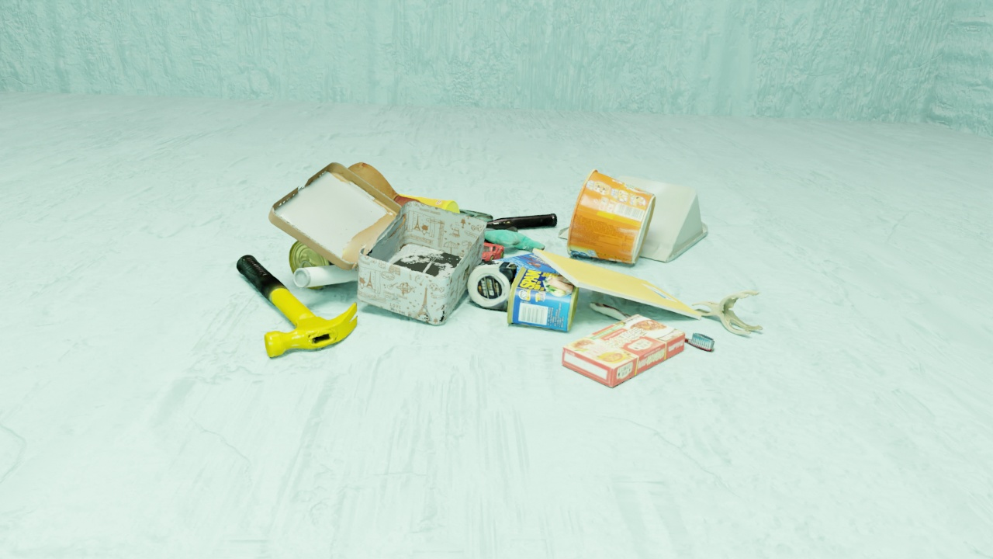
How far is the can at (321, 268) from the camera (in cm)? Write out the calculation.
Edges: (290, 249), (356, 280)
True size parallel to the image plane ≈ 10.9 cm
Size in the image = √((356 - 290)² + (280 - 249)²) = 73 px
Focal length ≈ 710 px
Depth = focal length × true size / size in the image = 710 × 10.9 / 73 = 106.0 cm
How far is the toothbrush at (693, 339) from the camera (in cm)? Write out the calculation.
Edges: (590, 304), (715, 346)
True size parallel to the image plane ≈ 17.4 cm
Size in the image = √((715 - 590)² + (346 - 304)²) = 132 px
Depth = focal length × true size / size in the image = 710 × 17.4 / 132 = 93.6 cm
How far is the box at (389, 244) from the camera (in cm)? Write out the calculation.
Edges: (272, 205), (466, 283)
True size parallel to the image plane ≈ 29.0 cm
Size in the image = √((466 - 272)² + (283 - 205)²) = 209 px
Depth = focal length × true size / size in the image = 710 × 29.0 / 209 = 98.5 cm
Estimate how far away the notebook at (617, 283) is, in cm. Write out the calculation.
Edges: (533, 251), (700, 317)
True size parallel to the image plane ≈ 25.1 cm
Size in the image = √((700 - 533)² + (317 - 251)²) = 180 px
Depth = focal length × true size / size in the image = 710 × 25.1 / 180 = 99.0 cm
